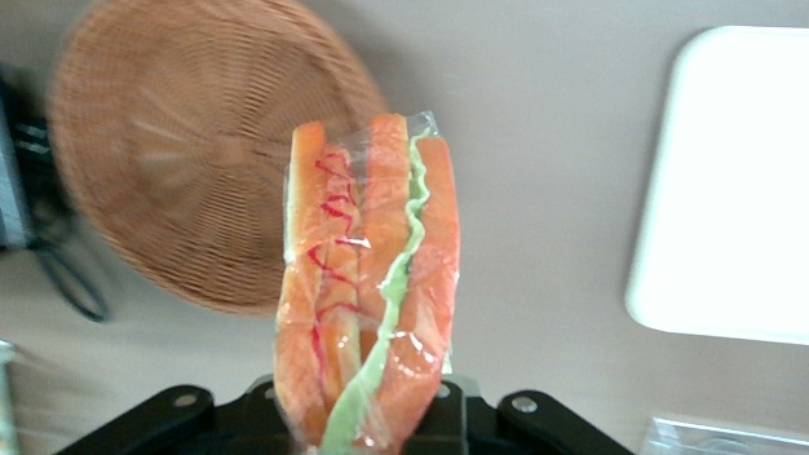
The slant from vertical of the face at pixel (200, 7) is 32 degrees.
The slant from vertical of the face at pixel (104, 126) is 33 degrees.
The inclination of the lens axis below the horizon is 63 degrees.
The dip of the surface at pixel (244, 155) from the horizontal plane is 3 degrees.
